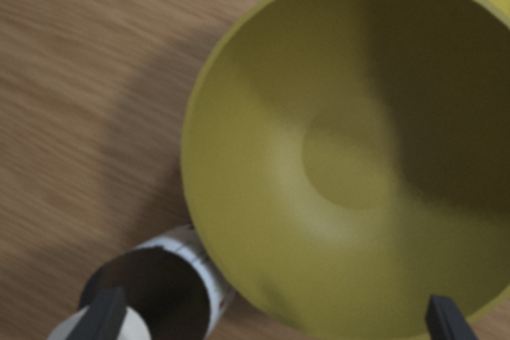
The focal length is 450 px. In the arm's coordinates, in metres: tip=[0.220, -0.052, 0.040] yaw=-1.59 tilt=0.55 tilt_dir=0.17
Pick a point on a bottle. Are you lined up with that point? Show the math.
Bottle: at (159, 311)
Where the gripper would land: (300, 239)
Offset right in the image ~ -0.044 m
Offset up in the image ~ -0.011 m
Image right, in the arm's axes = (cos(yaw), sin(yaw)) = (cos(-1.59), sin(-1.59)) = (-0.019, -1.000)
Image up, in the arm's axes = (-sin(yaw), cos(yaw)) = (1.000, -0.019)
Move = offset right * image right + offset up * image up = -0.044 * (-0.019, -1.000) + (-0.011) * (1.000, -0.019) = (-0.010, 0.044) m
Target = tip + move = (0.220, -0.052) + (-0.010, 0.044) = (0.210, -0.008) m
Distance to move = sqrt((-0.010)**2 + 0.044**2) = 0.045 m
Lined up (within 0.02 m)? 0.045 >= 0.02, so no
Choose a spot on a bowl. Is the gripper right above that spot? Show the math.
Bowl: at (375, 153)
Where the gripper would land: (300, 239)
Offset right in the image ~ 0.038 m
Offset up in the image ~ 0.046 m
Image right, in the arm's axes = (cos(yaw), sin(yaw)) = (cos(-1.59), sin(-1.59)) = (-0.019, -1.000)
Image up, in the arm's axes = (-sin(yaw), cos(yaw)) = (1.000, -0.019)
Move = offset right * image right + offset up * image up = 0.038 * (-0.019, -1.000) + 0.046 * (1.000, -0.019) = (0.045, -0.039) m
Target = tip + move = (0.220, -0.052) + (0.045, -0.039) = (0.265, -0.091) m
Distance to move = sqrt(0.045**2 + (-0.039)**2) = 0.060 m
Lined up (within 0.02 m)? 0.060 >= 0.02, so no
